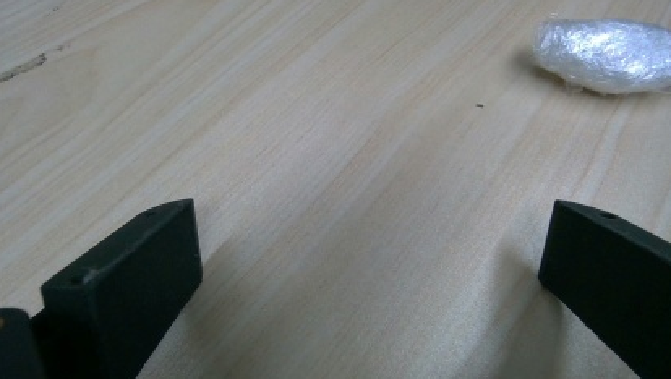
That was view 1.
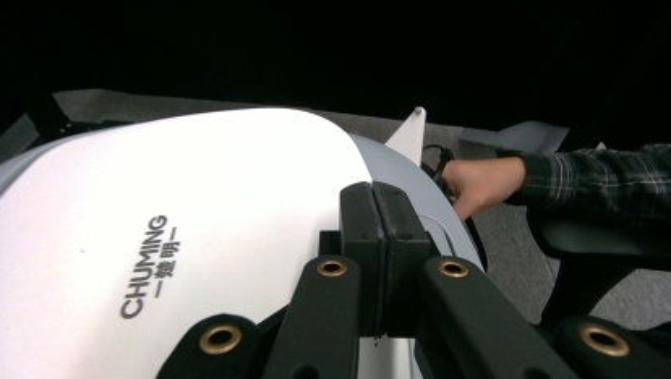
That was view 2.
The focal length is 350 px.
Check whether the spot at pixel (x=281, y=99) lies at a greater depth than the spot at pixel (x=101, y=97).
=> No
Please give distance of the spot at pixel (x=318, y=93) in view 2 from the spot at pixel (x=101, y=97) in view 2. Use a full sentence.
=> The distance from the spot at pixel (x=318, y=93) in view 2 to the spot at pixel (x=101, y=97) in view 2 is 45.9 inches.
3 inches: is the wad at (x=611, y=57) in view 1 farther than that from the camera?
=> Yes
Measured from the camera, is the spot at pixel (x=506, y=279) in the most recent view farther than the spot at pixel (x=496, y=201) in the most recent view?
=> Yes
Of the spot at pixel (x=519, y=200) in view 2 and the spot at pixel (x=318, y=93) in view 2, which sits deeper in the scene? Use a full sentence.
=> Depth comparison of the spot at pixel (x=519, y=200) in view 2 and the spot at pixel (x=318, y=93) in view 2: the farther is the spot at pixel (x=318, y=93) in view 2.
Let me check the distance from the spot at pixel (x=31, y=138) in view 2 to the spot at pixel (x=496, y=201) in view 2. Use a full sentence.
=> From the spot at pixel (x=31, y=138) in view 2 to the spot at pixel (x=496, y=201) in view 2 it is 75.3 inches.
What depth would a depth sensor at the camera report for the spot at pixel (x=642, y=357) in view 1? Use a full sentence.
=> The estimated depth of the spot at pixel (x=642, y=357) in view 1 from the camera is 2.4 inches.
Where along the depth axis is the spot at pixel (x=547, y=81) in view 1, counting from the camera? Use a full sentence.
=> The depth of the spot at pixel (x=547, y=81) in view 1 is 5.1 inches.
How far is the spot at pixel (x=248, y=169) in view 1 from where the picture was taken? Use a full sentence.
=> From the lens, the spot at pixel (x=248, y=169) in view 1 is about 4.5 inches away.
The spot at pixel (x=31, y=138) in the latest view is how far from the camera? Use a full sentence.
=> The distance from the camera to the spot at pixel (x=31, y=138) in the latest view is 60.7 inches.
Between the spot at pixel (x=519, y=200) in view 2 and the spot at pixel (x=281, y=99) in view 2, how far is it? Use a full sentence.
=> The spot at pixel (x=519, y=200) in view 2 lies at a distance from the spot at pixel (x=281, y=99) in view 2 of about 44.6 inches.
